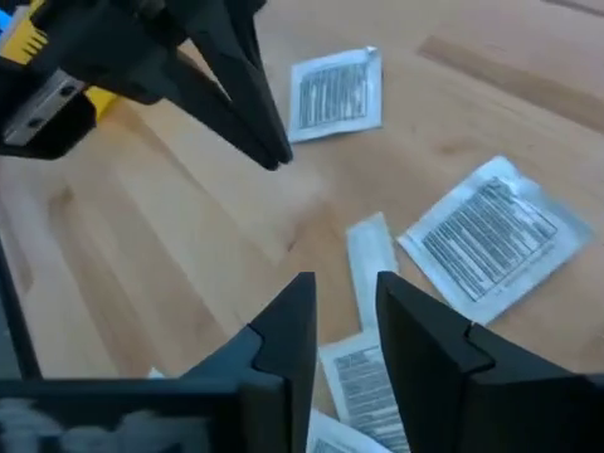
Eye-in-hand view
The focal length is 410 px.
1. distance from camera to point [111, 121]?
35.0 cm
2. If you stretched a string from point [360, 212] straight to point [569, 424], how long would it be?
15.8 cm
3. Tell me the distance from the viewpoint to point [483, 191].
16.6 cm
